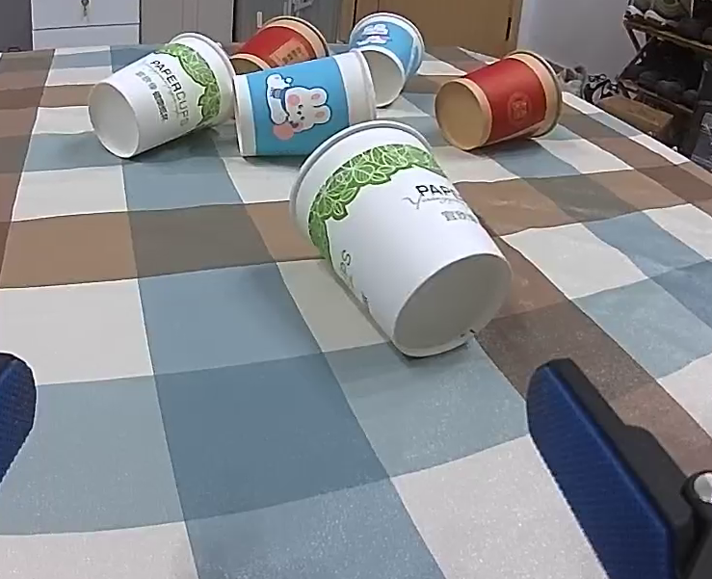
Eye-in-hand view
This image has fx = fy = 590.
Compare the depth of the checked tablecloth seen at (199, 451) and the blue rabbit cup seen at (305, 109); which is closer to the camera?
The checked tablecloth sits closer.
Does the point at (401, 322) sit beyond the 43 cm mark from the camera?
no
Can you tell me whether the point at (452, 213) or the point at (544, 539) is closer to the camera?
Should be the point at (544, 539).
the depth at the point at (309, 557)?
Depth: 16.0 cm.
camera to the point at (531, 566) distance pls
About 16.3 cm.
